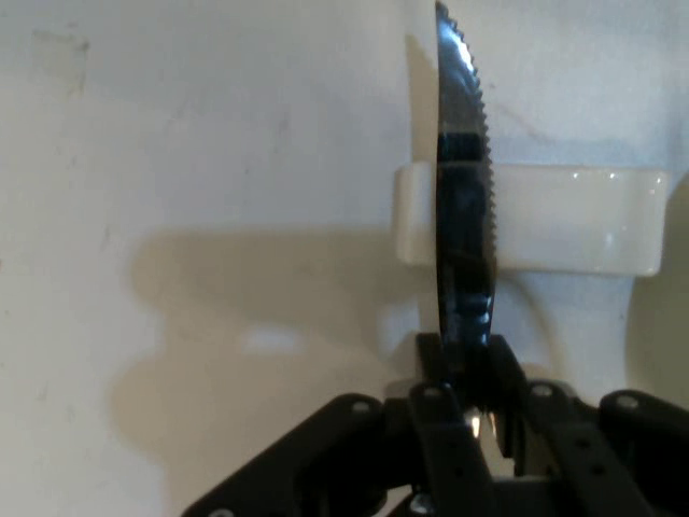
The image puts pixel [308, 105] at a depth of 20.7 cm.
The image puts pixel [263, 123] at a depth of 20.9 cm.
The range from the camera to pixel [556, 466] is 10.5 cm.
The depth of pixel [622, 131] is 20.2 cm.
